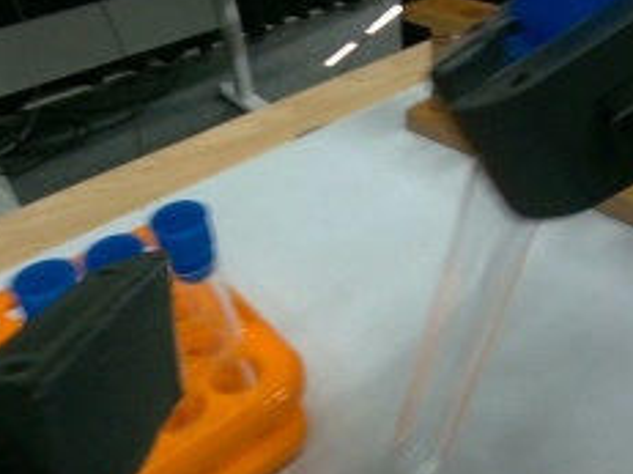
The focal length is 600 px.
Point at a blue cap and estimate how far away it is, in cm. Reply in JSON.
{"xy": [182, 228], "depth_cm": 15.8}
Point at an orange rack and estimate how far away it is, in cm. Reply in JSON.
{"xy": [231, 439], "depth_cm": 19.5}
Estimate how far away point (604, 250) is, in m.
0.31
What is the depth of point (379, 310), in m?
0.29
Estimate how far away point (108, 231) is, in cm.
35.3
